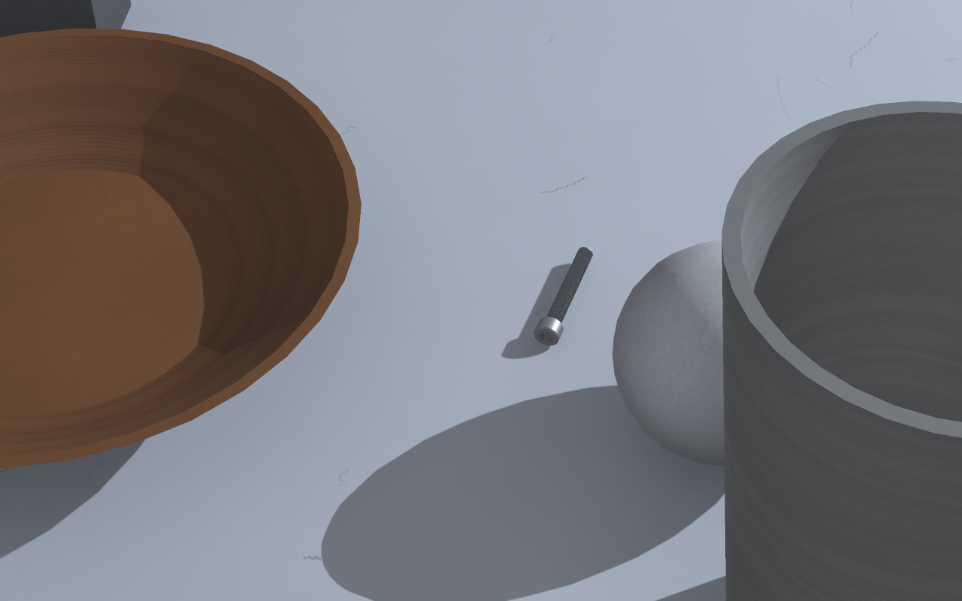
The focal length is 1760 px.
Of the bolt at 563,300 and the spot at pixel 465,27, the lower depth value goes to the bolt at 563,300.
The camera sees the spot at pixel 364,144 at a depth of 469 mm.
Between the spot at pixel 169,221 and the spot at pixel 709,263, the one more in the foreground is the spot at pixel 709,263.
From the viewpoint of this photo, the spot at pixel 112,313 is 419 mm away.
